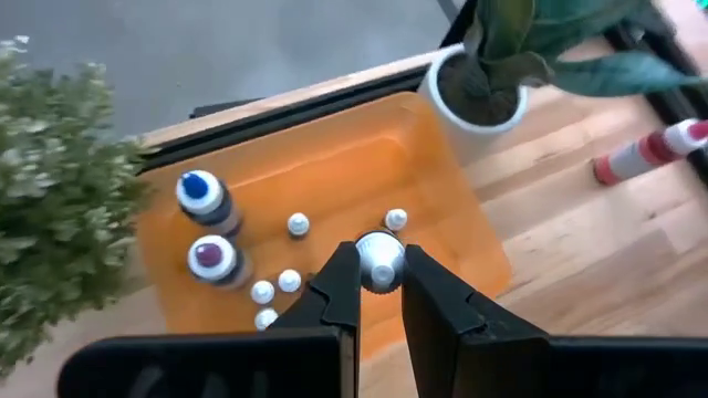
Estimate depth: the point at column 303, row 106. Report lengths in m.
The point at column 303, row 106 sits 0.355 meters from the camera.
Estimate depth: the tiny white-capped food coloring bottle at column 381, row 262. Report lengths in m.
The tiny white-capped food coloring bottle at column 381, row 262 sits 0.100 meters from the camera.
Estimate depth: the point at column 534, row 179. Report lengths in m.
The point at column 534, row 179 sits 0.389 meters from the camera.
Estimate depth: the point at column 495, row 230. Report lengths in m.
The point at column 495, row 230 sits 0.365 meters from the camera.
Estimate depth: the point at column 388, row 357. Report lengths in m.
The point at column 388, row 357 sits 0.316 meters from the camera.
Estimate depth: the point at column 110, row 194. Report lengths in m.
The point at column 110, row 194 sits 0.189 meters from the camera.
